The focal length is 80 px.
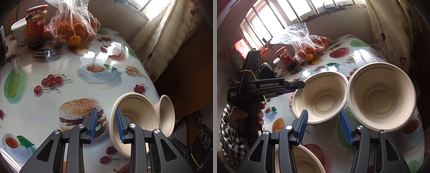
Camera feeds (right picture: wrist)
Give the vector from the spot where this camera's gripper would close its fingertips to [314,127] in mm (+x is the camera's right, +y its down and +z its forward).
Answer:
(-21, 49, 45)

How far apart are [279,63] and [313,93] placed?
0.367 metres

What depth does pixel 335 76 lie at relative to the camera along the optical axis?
183 millimetres

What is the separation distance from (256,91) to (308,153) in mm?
128

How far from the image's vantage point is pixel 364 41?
49.2 centimetres

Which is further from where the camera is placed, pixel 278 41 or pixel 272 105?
pixel 278 41

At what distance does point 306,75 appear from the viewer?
1.052 ft

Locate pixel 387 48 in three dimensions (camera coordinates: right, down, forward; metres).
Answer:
(0.307, -0.200, 0.264)

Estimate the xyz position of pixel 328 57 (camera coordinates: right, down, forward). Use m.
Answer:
(0.025, -0.147, 0.344)

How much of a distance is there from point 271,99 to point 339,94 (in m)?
0.325

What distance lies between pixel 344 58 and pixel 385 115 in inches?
9.45

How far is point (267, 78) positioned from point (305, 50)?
0.292 metres

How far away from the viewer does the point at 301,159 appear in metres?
0.128

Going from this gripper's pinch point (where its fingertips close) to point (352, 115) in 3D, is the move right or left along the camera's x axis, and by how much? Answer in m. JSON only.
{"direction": "right", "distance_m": 0.059}

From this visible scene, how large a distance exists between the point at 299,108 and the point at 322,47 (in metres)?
0.323

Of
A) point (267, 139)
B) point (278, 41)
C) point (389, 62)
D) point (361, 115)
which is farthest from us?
point (278, 41)

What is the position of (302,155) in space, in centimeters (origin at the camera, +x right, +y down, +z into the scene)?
(-4.0, 12.7, 12.0)

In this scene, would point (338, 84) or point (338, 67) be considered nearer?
point (338, 84)

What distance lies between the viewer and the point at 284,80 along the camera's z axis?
13.9 centimetres

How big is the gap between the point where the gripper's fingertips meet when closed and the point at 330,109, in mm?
56

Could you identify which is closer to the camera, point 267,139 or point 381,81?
point 267,139

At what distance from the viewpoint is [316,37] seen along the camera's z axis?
0.378 metres

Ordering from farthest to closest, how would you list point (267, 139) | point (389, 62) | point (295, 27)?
1. point (295, 27)
2. point (389, 62)
3. point (267, 139)

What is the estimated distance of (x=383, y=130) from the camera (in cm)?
6.3

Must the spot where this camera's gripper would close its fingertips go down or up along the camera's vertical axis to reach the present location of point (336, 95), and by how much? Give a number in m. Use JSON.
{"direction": "up", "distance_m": 0.024}

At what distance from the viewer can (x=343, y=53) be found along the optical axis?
312 mm

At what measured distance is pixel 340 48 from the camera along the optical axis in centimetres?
35.0
